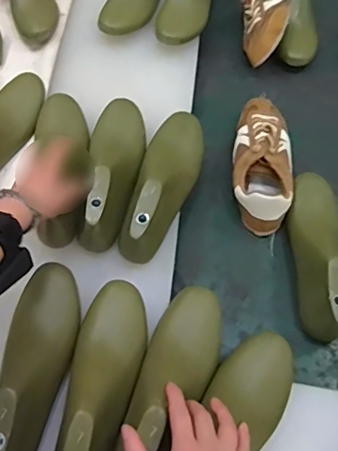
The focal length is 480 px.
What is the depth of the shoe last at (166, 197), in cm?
65.0
